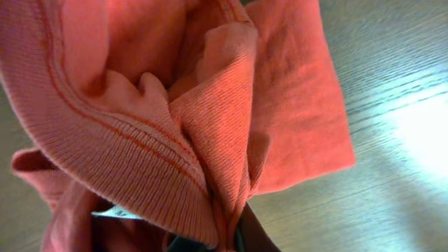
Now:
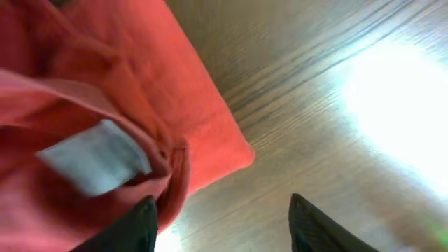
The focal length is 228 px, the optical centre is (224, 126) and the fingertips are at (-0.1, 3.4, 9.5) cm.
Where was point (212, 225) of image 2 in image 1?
[287, 218]
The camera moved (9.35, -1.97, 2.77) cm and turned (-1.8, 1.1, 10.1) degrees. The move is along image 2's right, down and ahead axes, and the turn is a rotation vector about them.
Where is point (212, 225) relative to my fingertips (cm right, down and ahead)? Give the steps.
Same point in image 1: (287, 218)
Lens distortion: small
With the camera's turn undone = (287, 218) rotated by (1.8, -1.1, -10.1) degrees = (296, 198)
Parallax in x = 296 - 212 = 84 px
Pixels from centre = 296 - 224 = 72 px
Depth = (focal length * move right - pixels from centre * move ahead) / parallax = (228 * 9.35 - 72 * 2.77) / 84 = (2131.8 - 199.44) / 84 = 1932.36 / 84 = 23.0 cm
Right of the camera = (x - centre x) * depth / focal length = (212 - 224) * 23.0 / 228 = -1.2 cm
Down from the camera = (y - centre y) * depth / focal length = (225 - 126) * 23.0 / 228 = 10.0 cm
From the fingertips = (right, down, depth) - fingertips = (-1.2, 10.0, 23.0) - (-0.1, 3.4, 9.5) = (-1.1, 6.6, 13.5) cm
Would closing now pinch that exact spot? no
